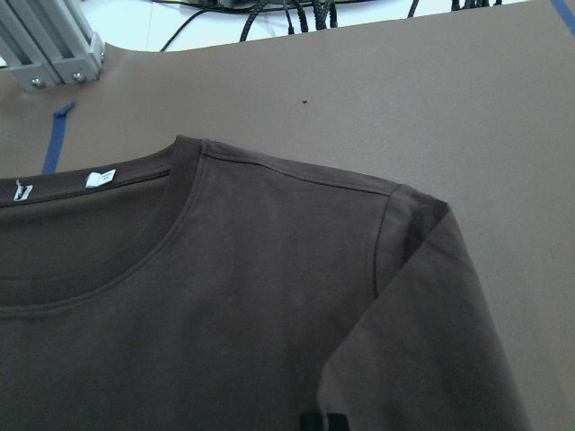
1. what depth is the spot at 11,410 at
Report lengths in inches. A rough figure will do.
8 in.
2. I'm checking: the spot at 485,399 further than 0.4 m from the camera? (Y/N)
N.
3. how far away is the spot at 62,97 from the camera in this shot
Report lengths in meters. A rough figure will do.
0.33 m.
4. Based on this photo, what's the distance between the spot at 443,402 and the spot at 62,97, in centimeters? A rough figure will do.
34 cm.
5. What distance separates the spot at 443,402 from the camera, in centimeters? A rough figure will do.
20 cm.
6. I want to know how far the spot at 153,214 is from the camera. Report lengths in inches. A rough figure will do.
11 in.
